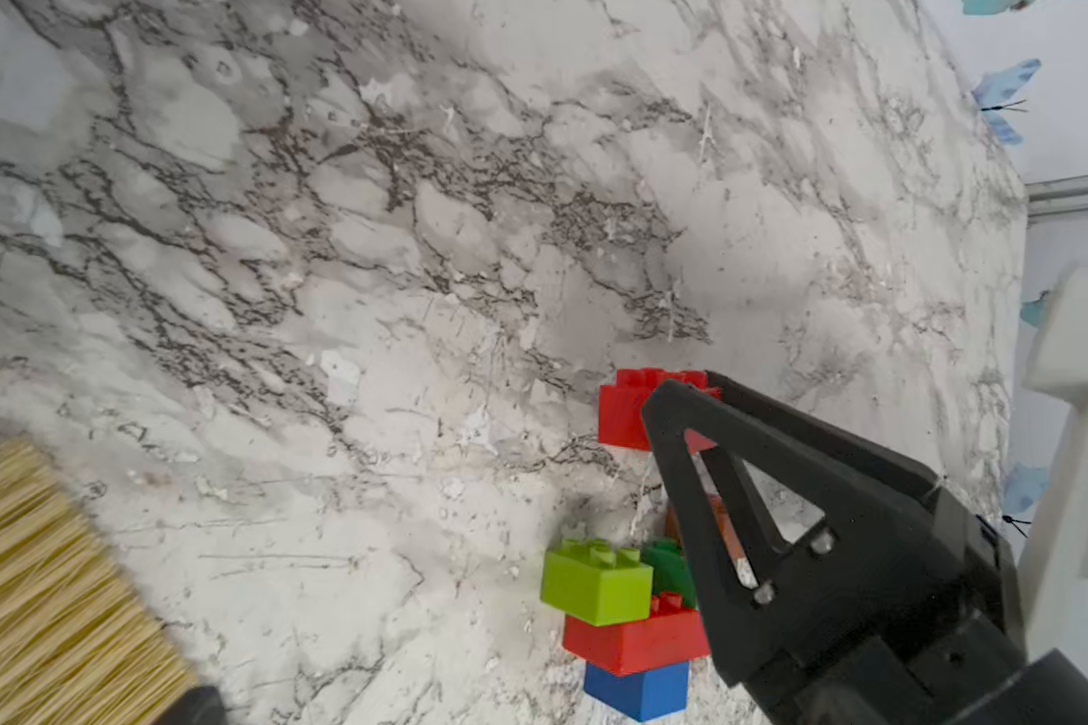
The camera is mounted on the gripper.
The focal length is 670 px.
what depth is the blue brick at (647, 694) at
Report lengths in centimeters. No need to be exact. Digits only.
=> 27
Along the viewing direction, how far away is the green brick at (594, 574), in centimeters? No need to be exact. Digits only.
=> 25
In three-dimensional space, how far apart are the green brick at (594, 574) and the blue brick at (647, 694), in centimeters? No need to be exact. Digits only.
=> 6
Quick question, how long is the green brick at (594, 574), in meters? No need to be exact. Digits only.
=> 0.04
